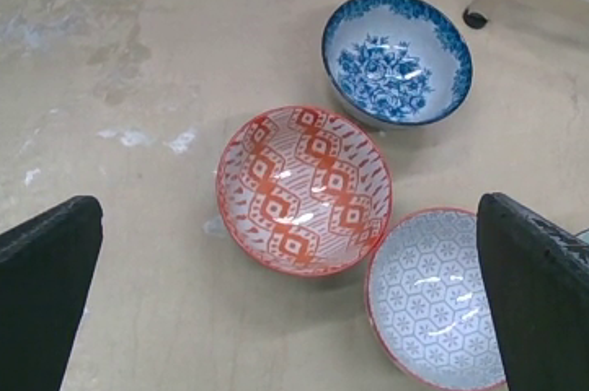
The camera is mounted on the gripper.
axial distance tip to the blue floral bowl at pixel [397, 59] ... 30.3cm.
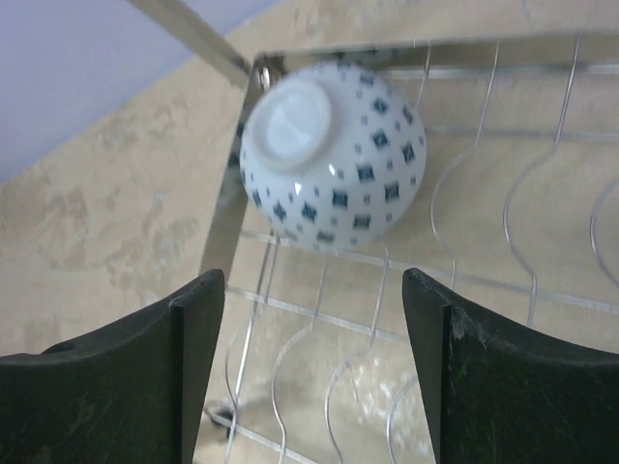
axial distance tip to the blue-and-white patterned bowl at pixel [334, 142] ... 7.3cm.
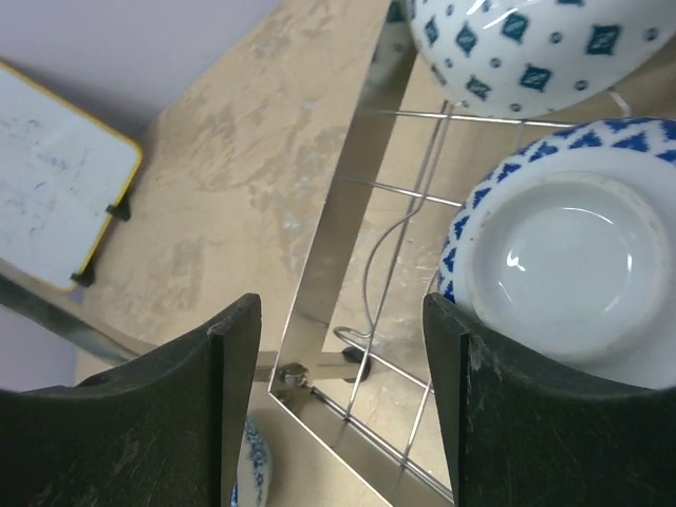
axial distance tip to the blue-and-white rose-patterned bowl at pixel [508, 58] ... 6.6cm.
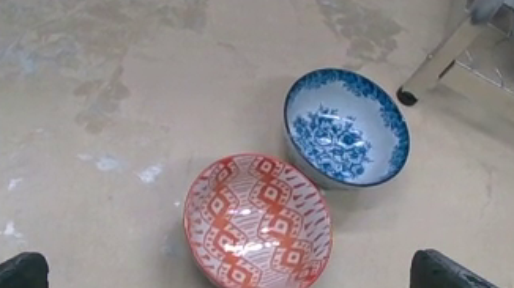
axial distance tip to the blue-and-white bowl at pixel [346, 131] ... 33.3cm.
